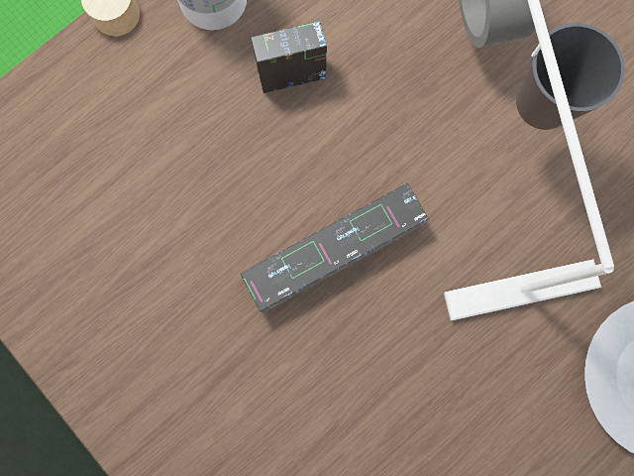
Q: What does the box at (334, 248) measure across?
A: 1.7 inches
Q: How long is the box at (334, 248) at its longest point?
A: 7.6 inches
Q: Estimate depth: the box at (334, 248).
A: 27.6 inches
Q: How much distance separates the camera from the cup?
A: 24.4 inches
